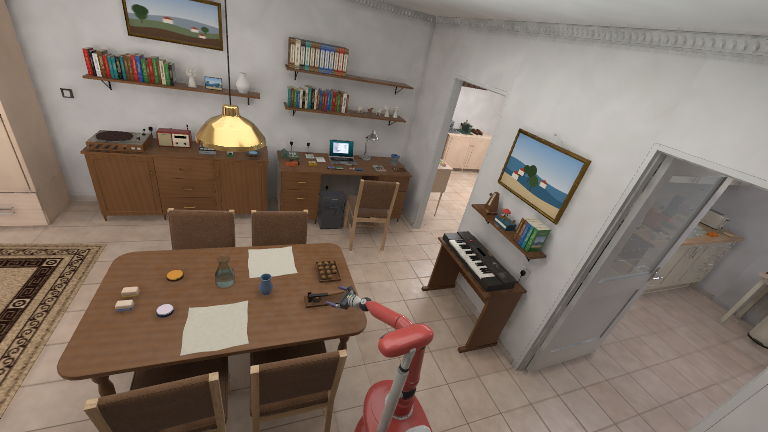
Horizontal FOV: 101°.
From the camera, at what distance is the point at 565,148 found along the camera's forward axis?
225.4cm

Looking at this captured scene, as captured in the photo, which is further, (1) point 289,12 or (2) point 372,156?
(2) point 372,156

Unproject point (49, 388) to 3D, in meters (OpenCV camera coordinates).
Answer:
(-2.067, 1.066, 1.953)

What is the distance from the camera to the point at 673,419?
260.1 centimetres

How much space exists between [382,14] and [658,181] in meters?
3.165

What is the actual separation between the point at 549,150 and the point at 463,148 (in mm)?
4342

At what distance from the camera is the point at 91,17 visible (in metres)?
2.837

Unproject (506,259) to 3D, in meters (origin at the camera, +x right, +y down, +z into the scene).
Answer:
(1.085, 0.385, 2.798)

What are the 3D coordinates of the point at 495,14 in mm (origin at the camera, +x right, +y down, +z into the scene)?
(879, -1589, 2492)

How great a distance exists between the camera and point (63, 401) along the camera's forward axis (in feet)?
6.262

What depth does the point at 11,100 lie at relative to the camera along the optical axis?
2669 mm

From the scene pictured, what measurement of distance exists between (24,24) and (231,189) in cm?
210.8

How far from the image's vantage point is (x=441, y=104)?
3.736 metres

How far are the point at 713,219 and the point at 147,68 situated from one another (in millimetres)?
6728

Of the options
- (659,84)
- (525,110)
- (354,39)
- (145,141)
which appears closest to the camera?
(659,84)

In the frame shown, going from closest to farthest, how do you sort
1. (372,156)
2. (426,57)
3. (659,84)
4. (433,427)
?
1. (659,84)
2. (433,427)
3. (426,57)
4. (372,156)

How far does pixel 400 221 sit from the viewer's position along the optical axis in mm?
4552

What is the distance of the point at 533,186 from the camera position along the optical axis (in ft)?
8.175

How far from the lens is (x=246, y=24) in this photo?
3.229 metres

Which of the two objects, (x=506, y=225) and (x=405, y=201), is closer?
(x=506, y=225)

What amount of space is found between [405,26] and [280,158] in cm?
215.3

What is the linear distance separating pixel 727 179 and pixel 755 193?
2904mm

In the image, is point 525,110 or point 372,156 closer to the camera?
point 525,110
